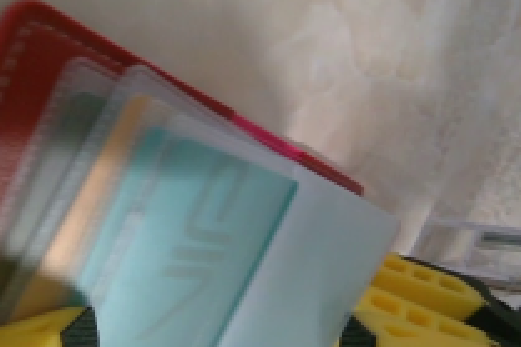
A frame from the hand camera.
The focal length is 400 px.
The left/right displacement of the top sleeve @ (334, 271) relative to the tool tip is 3.7 centimetres to the right.
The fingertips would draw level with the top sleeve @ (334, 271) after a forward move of 3.5 centimetres.
